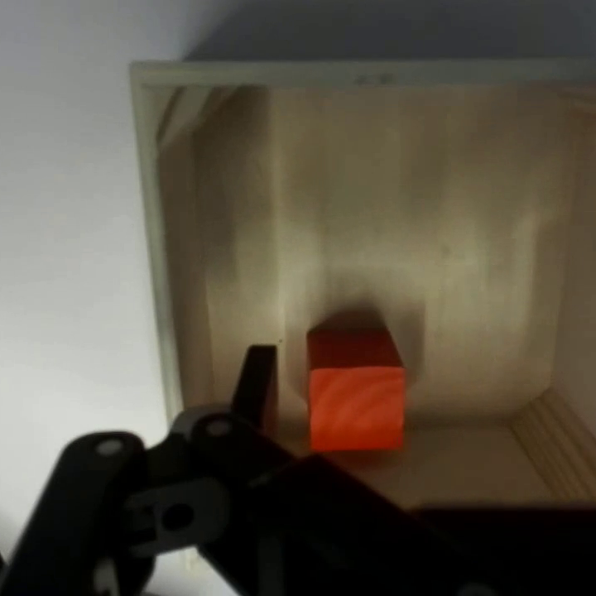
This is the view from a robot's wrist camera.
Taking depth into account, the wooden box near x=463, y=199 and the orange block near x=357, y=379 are 3 in apart.
